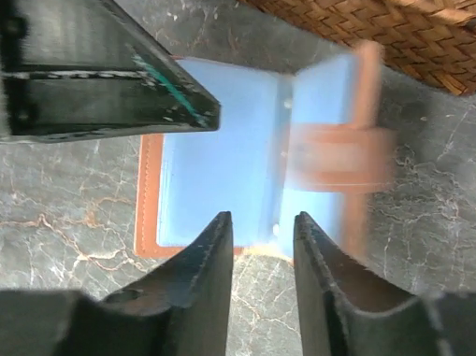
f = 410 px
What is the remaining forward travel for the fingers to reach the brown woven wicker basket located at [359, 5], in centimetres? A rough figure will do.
about 8 cm
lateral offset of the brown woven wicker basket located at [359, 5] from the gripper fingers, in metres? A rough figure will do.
right by 0.04 m
